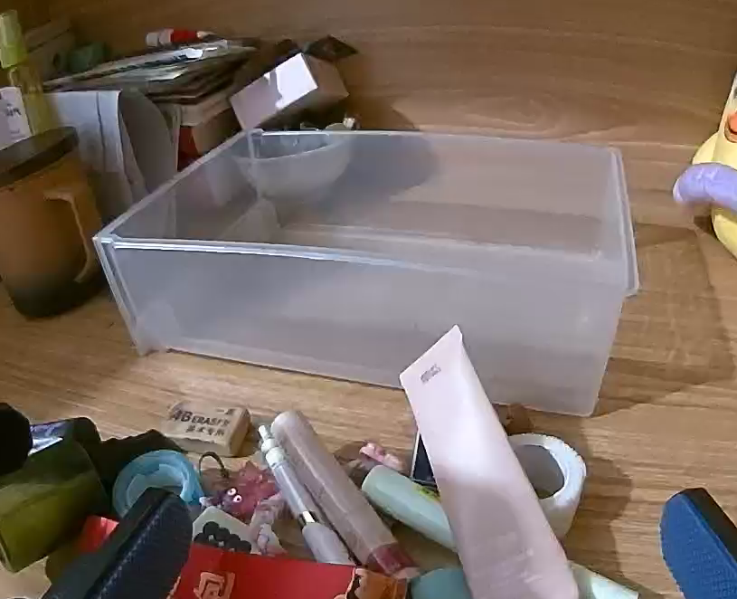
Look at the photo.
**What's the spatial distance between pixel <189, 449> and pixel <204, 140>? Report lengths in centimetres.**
27.1 centimetres.

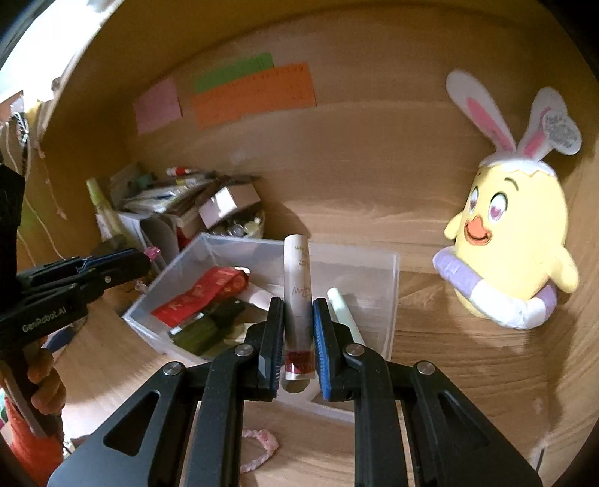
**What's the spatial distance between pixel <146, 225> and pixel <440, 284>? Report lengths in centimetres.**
41.6 centimetres.

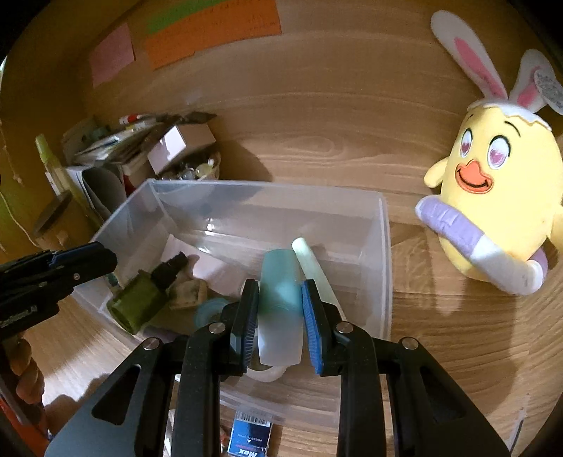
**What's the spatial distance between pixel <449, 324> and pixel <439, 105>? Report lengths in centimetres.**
23.5 centimetres.

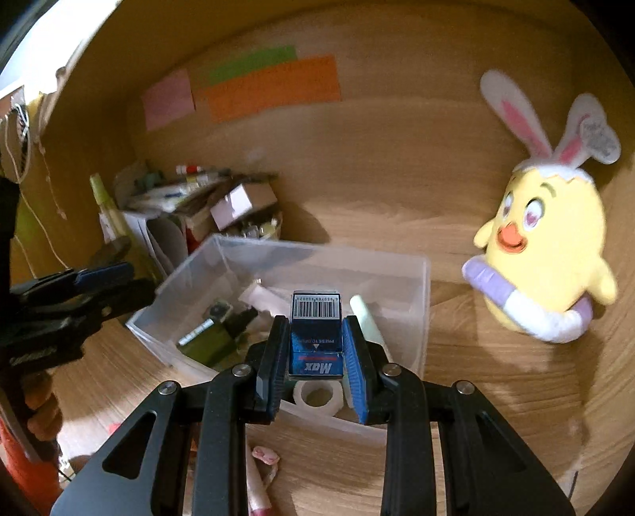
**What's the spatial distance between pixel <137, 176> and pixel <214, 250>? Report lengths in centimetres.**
29.5 centimetres.

